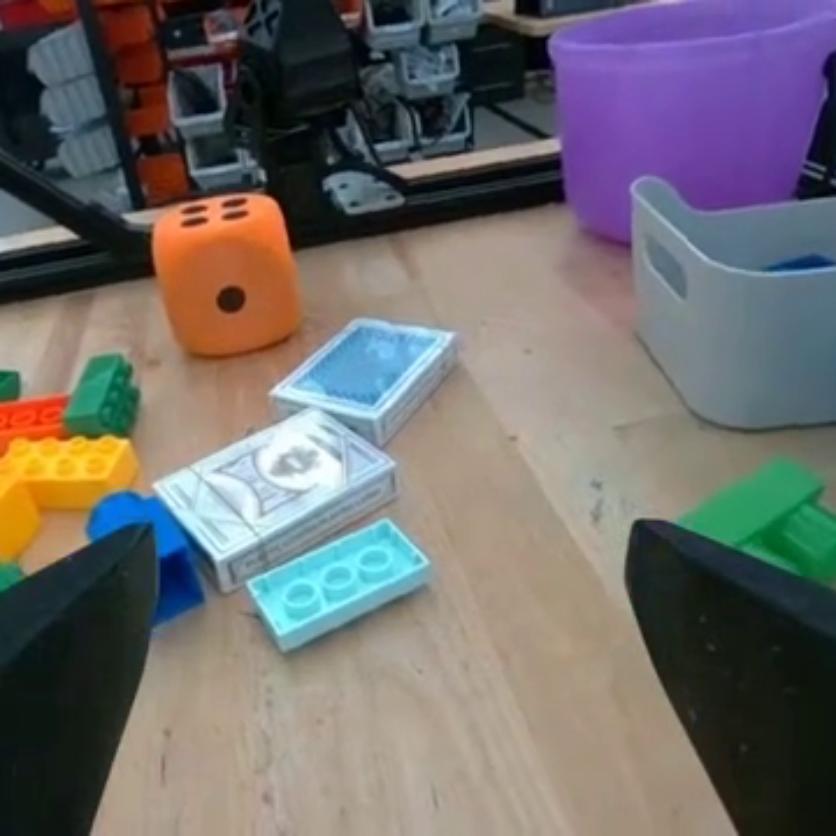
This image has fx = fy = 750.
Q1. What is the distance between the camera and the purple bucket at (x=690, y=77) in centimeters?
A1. 43.4 centimetres.

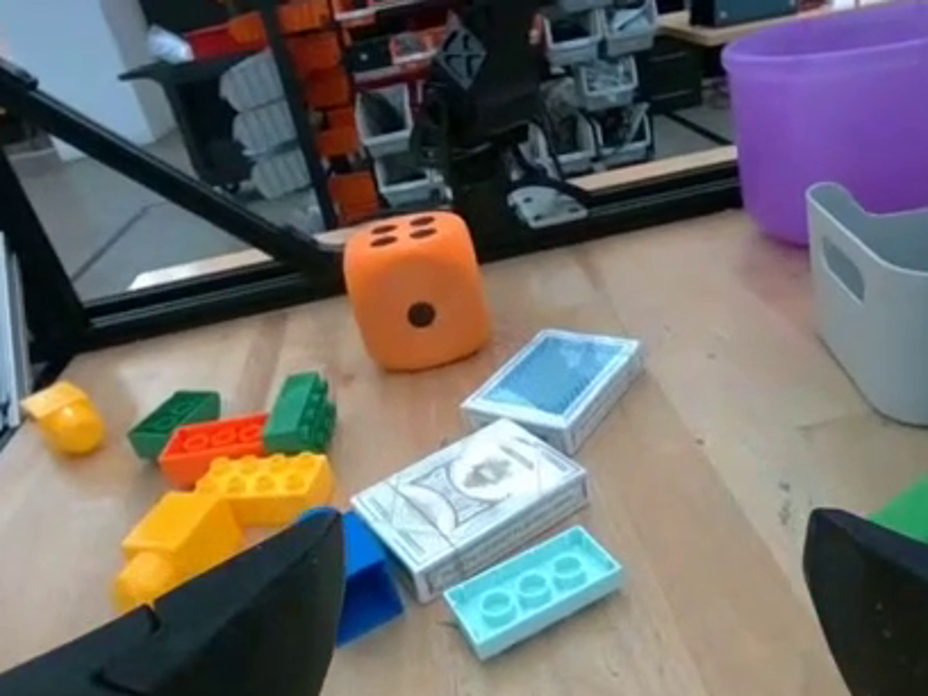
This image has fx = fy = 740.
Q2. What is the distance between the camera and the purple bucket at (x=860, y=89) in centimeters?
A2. 44.0 centimetres.

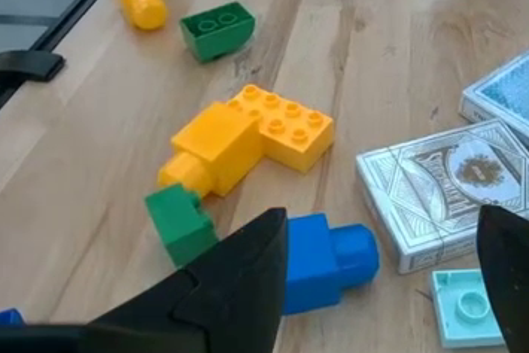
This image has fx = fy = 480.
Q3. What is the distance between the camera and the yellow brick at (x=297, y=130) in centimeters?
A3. 27.3 centimetres.

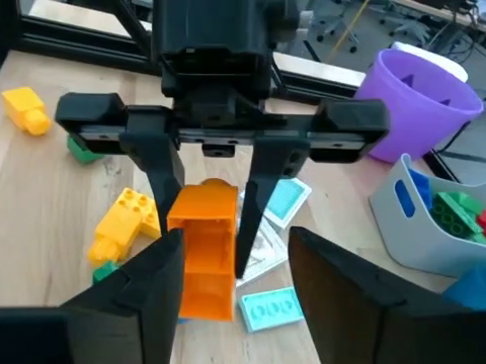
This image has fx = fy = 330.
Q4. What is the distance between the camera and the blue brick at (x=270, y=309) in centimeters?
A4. 31.7 centimetres.

